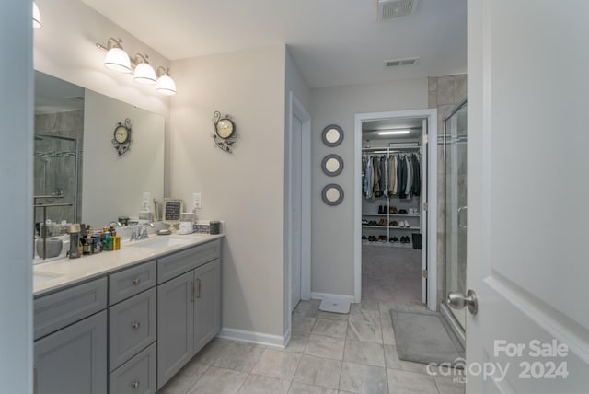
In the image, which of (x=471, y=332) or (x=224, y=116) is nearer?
(x=471, y=332)

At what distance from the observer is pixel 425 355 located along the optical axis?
2.08 meters

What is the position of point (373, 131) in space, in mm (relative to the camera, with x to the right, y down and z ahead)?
(1649, -1379, 5504)

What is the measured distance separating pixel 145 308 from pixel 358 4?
7.75ft

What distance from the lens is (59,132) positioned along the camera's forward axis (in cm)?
161

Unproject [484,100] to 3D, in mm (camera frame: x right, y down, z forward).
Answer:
(501, -254, 692)

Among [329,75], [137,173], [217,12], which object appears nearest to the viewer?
[217,12]

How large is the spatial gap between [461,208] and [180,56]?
3.00 m

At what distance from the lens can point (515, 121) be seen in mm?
548

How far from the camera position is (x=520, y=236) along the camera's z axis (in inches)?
21.1

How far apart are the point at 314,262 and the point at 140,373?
6.95 ft

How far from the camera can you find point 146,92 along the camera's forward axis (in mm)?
2260

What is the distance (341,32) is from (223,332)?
275 centimetres

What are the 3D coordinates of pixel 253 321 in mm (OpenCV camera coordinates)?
(-358, 1091, 2299)

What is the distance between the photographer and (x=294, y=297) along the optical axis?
2.94m

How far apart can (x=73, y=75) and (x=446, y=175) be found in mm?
3363

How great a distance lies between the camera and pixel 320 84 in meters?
3.14

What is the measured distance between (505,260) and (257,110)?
208 cm

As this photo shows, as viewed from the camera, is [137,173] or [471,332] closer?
[471,332]

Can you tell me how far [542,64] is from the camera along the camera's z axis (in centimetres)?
47

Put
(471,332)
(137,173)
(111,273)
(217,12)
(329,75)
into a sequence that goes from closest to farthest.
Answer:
(471,332), (111,273), (217,12), (137,173), (329,75)

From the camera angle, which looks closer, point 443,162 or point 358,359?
point 358,359

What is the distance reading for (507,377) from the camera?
22.5 inches
